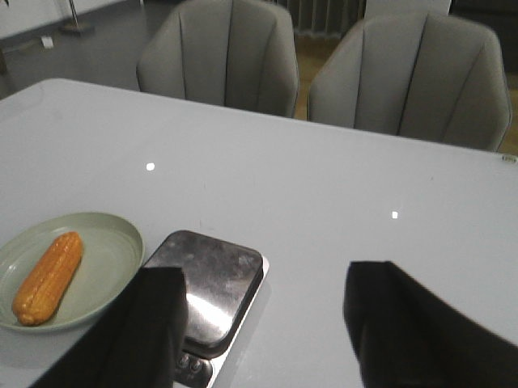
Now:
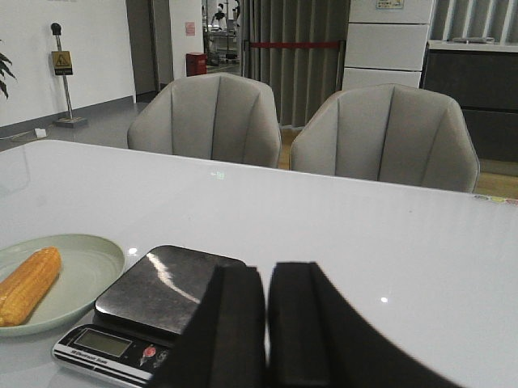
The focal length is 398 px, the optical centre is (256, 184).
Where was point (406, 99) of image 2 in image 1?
[439, 32]
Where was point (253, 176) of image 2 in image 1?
[269, 130]
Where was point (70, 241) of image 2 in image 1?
[89, 219]
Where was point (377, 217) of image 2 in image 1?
[397, 184]
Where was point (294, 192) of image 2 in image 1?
[311, 152]
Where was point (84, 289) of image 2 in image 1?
[106, 276]
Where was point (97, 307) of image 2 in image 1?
hidden
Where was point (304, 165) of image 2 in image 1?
[323, 109]
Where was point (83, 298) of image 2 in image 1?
[106, 287]
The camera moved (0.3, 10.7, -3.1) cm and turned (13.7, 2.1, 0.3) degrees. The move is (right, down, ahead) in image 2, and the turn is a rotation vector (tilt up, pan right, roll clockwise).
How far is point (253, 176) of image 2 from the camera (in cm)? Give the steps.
Same point in image 1: (269, 130)
Lens distortion: small
With the camera's turn undone = (269, 130) rotated by (-13.7, -2.1, -0.3) degrees = (254, 226)
Parallax in y = 226 - 176 = 50 px
Pixels from centre = 226 - 184 = 42 px
Depth = (focal length * move down - pixels from centre * move ahead) / parallax = (398 * 10.7 - 42 * (-3.1)) / 50 = (4258.6 - (-130.2)) / 50 = 4388.8 / 50 = 87.8 cm
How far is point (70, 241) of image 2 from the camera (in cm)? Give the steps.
Same point in image 1: (89, 219)
Lens distortion: small
With the camera's turn undone = (89, 219) rotated by (-13.7, -2.1, -0.3) degrees = (63, 321)
Parallax in y = 321 - 241 = 80 px
Pixels from centre = 321 - 184 = 137 px
Depth = (focal length * move down - pixels from centre * move ahead) / parallax = (398 * 10.7 - 137 * (-3.1)) / 80 = (4258.6 - (-424.7)) / 80 = 4683.3 / 80 = 58.5 cm
